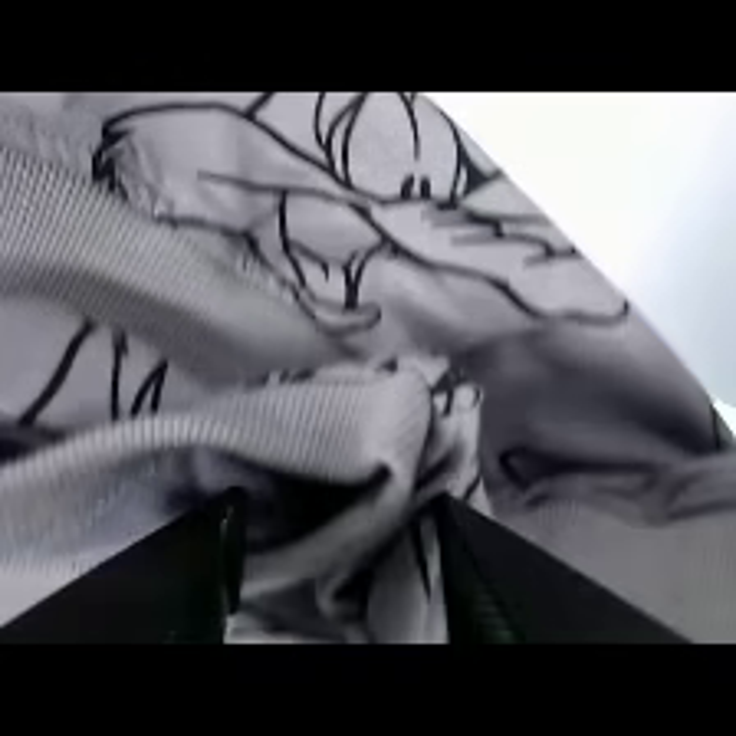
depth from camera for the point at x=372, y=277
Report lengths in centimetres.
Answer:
The depth of the point at x=372, y=277 is 20.2 centimetres.
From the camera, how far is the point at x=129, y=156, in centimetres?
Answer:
The point at x=129, y=156 lies at roughly 18.4 centimetres from the camera.
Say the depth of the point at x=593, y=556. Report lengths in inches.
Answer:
The z-distance from the camera to the point at x=593, y=556 is 8.0 inches.
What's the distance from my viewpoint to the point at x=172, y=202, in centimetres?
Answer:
Seen from the camera, the point at x=172, y=202 lies at a depth of 18.7 centimetres.
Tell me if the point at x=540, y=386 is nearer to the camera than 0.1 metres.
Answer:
No.
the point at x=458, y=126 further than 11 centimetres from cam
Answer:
Yes.
